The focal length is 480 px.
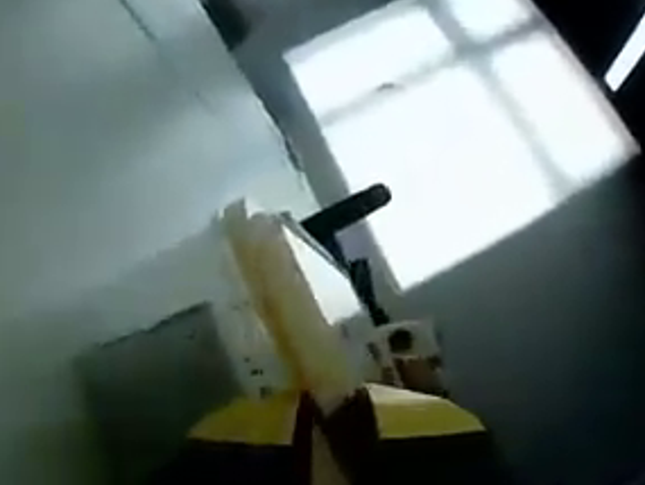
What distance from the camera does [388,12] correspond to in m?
2.984

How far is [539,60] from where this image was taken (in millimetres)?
2732

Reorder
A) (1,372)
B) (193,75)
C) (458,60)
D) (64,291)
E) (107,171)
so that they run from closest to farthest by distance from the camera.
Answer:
(1,372), (64,291), (107,171), (193,75), (458,60)

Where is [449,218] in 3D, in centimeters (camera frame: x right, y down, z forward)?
(70.9, -12.4, 263.9)

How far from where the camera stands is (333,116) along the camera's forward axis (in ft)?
9.540

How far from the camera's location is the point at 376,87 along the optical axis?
2.899 meters

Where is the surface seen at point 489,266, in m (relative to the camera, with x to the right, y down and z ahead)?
(0.909, 0.147, 2.526)

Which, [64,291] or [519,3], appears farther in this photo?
[519,3]

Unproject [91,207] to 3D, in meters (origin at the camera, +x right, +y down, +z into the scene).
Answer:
(-0.129, -0.016, 0.246)

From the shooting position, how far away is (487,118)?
271.9 cm

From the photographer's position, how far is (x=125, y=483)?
0.542ft

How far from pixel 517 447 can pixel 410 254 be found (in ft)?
4.032

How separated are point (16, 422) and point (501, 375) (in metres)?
2.556

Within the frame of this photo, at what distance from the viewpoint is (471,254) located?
2.561m

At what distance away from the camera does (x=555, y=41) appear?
2.730 metres

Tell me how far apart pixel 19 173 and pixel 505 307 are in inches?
100.63

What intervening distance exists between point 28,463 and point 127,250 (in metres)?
0.164

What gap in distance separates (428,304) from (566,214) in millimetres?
946

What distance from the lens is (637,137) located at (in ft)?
8.147

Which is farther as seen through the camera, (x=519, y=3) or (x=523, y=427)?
(x=519, y=3)

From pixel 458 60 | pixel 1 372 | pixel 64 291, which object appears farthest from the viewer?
pixel 458 60

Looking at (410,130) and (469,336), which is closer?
(469,336)

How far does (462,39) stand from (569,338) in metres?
1.985
